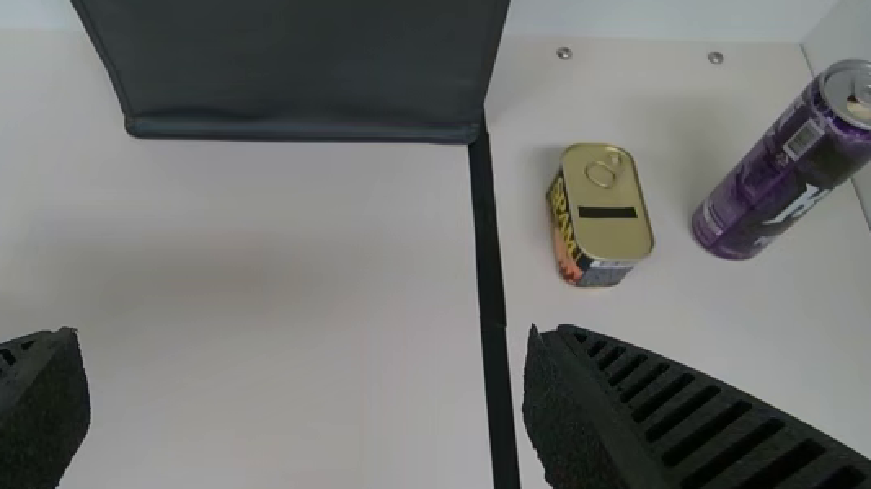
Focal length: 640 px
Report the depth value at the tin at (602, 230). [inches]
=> 18.0 inches
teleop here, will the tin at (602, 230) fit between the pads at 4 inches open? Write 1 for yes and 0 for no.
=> 1
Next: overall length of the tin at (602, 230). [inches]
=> 4.3 inches
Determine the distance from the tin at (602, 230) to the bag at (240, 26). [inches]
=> 11.6 inches
